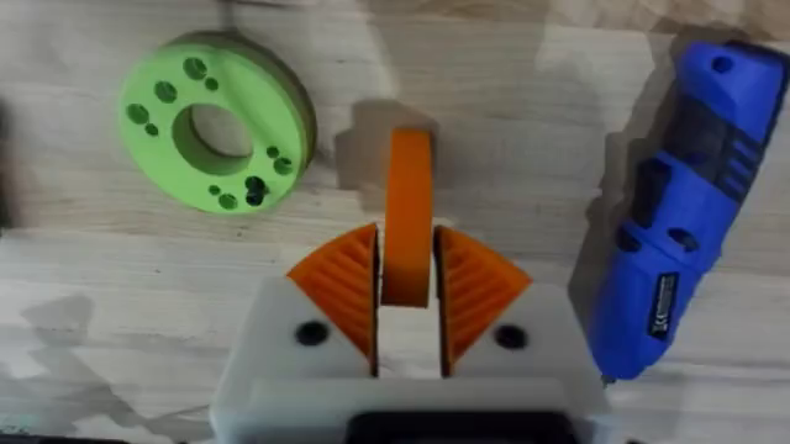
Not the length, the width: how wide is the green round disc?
Roughly 88 millimeters.
